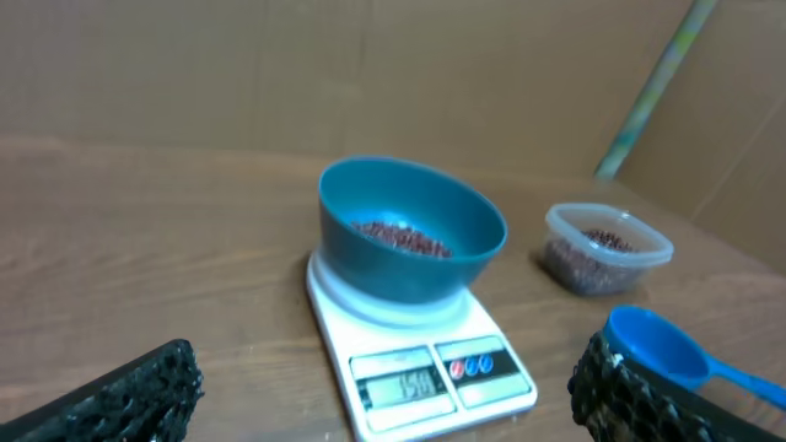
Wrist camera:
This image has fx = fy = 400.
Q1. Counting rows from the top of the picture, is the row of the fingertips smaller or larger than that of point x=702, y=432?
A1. smaller

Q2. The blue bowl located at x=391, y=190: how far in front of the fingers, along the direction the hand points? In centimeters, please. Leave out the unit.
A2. 32.3

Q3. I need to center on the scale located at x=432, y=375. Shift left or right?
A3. right

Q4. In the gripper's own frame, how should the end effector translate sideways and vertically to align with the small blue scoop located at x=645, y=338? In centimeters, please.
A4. right: 25.4, then down: 21.0

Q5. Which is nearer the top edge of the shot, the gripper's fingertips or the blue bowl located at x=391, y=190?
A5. the blue bowl located at x=391, y=190

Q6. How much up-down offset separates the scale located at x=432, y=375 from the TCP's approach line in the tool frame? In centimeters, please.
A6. down: 16.3

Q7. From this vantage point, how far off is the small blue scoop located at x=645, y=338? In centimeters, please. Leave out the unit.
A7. 40.0

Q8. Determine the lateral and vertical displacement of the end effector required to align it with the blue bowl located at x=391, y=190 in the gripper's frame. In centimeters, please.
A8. left: 0.4, then down: 8.4

